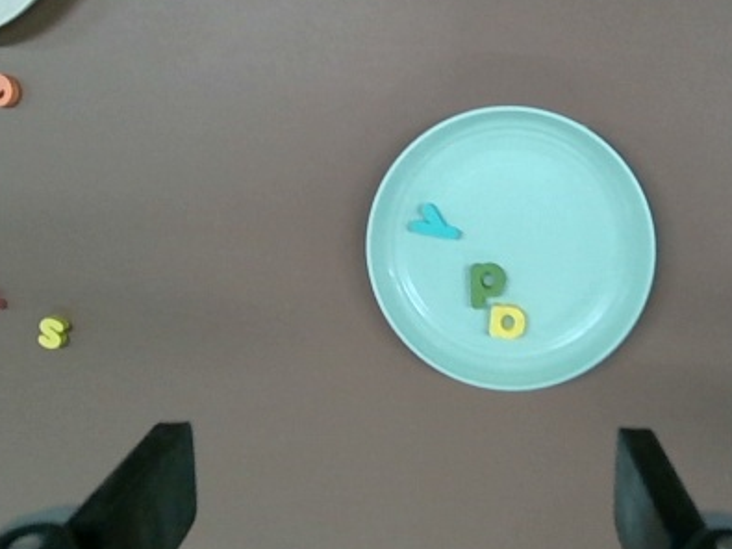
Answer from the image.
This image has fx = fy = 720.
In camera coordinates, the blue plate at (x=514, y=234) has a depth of 0.514 metres.
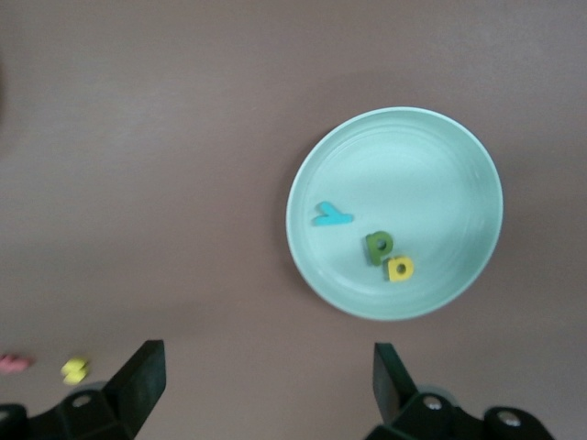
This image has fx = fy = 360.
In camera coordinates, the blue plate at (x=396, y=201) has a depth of 0.342 metres.
